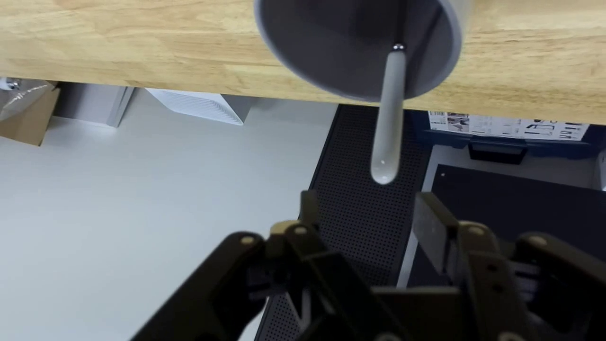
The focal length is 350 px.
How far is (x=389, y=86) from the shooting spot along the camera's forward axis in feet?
0.509

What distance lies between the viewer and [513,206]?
0.784 m

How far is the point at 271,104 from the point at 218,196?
0.386 metres

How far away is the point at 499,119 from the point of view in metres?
0.737

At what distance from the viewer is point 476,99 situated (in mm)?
350

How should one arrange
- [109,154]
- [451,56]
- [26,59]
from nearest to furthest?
[451,56]
[26,59]
[109,154]

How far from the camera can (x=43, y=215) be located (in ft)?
5.033

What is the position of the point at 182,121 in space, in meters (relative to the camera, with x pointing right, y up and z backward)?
(-0.503, 0.210, -1.429)

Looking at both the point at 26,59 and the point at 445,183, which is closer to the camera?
the point at 26,59

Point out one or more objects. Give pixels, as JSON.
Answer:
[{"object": "spoon", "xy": [391, 113]}]

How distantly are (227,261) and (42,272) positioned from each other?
1.718 m

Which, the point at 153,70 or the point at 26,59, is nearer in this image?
the point at 153,70

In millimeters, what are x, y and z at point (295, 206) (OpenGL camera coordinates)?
(-29, -110, -1122)

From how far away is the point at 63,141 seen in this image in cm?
166.3

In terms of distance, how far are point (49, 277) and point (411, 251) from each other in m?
1.404

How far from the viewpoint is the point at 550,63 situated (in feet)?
0.919

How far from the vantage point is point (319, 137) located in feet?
3.825

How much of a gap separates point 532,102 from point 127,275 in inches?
52.94
